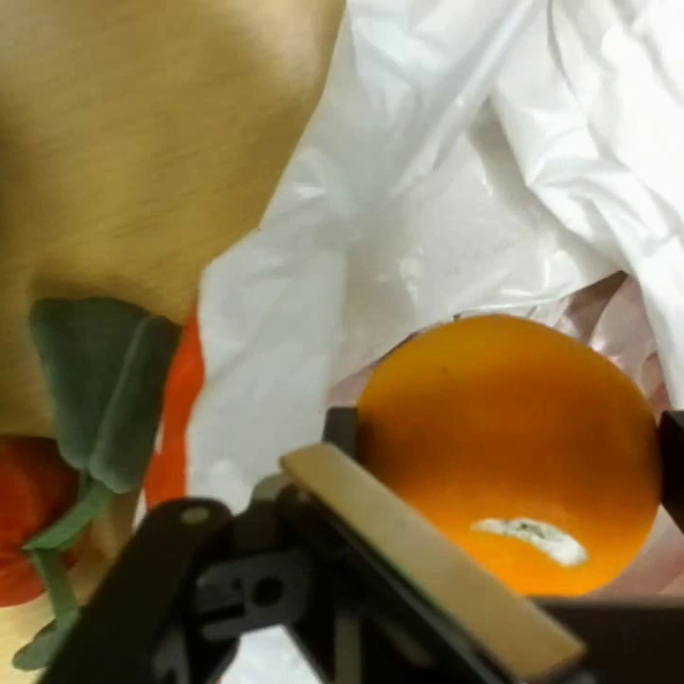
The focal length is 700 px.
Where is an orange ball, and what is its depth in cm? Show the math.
Pixel: (506, 408)
Edges: (405, 345), (641, 545)
Size in the image = sqrt((641 - 405)^2 + (545 - 345)^2) = 309 px
True size: about 6.6 cm
Depth = focal length * true size / size in the image = 700 * 6.6 / 309 = 15.0 cm
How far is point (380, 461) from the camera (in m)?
0.14
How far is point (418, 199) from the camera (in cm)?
31.3
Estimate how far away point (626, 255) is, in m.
0.29
